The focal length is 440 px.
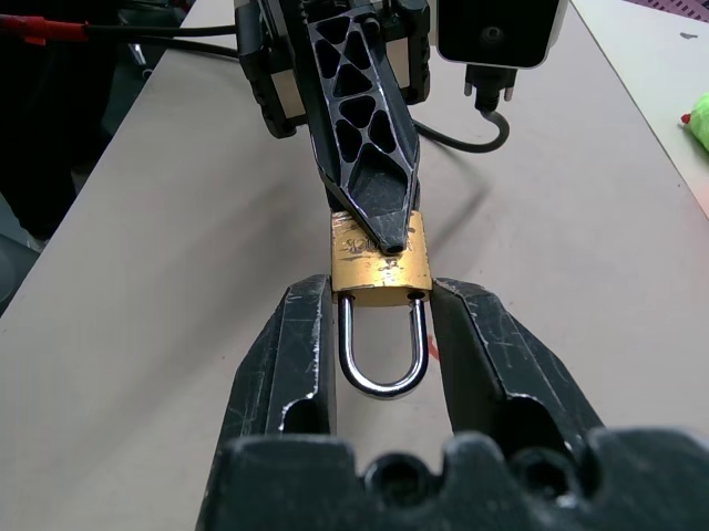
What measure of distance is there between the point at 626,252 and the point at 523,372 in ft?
0.90

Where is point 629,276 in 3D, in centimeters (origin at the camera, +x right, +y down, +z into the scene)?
(17.7, 0.7, 27.5)

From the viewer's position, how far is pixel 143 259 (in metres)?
0.20

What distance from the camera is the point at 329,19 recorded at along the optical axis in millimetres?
130

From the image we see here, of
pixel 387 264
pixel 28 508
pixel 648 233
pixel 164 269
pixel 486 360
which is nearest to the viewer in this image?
pixel 486 360

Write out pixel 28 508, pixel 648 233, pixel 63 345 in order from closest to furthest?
pixel 28 508 < pixel 63 345 < pixel 648 233

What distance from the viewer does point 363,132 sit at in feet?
0.39

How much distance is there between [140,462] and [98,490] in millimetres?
14

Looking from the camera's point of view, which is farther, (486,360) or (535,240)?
(535,240)

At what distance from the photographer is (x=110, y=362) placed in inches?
6.70

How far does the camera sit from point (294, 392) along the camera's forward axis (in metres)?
0.06

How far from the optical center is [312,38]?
0.13m

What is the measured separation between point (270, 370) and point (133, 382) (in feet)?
0.42

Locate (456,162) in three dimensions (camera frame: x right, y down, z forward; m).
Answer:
(0.074, -0.070, 0.298)

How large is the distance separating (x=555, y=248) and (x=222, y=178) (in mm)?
206

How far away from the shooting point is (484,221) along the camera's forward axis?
0.27 meters

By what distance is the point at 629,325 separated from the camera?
0.813 ft

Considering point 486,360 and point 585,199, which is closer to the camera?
point 486,360

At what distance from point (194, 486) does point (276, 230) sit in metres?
0.12

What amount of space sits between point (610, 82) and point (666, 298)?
0.27m

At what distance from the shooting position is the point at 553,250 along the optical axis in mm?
272

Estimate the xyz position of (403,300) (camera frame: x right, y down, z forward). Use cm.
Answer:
(1.3, 0.8, 10.6)

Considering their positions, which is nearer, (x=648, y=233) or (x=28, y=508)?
(x=28, y=508)
